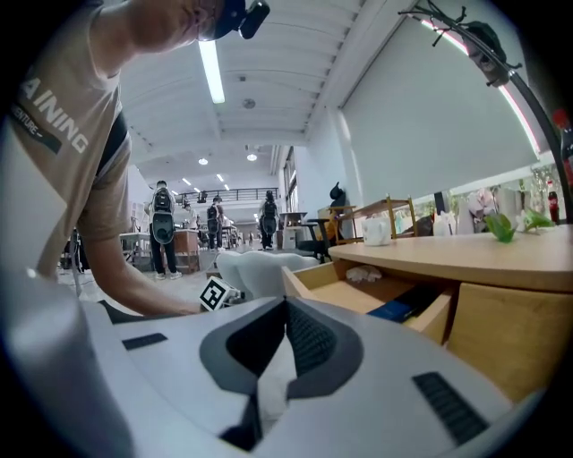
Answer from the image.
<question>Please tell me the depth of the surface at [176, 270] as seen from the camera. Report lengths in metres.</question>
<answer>1.904m</answer>
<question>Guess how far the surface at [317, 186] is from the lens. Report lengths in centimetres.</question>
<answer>261.5cm</answer>
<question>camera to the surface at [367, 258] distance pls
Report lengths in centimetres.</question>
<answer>24.2cm</answer>
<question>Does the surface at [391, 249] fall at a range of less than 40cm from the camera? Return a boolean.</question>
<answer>true</answer>
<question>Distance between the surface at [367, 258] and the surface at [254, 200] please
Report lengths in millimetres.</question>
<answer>5974mm</answer>
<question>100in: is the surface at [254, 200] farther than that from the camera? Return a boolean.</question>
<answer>true</answer>
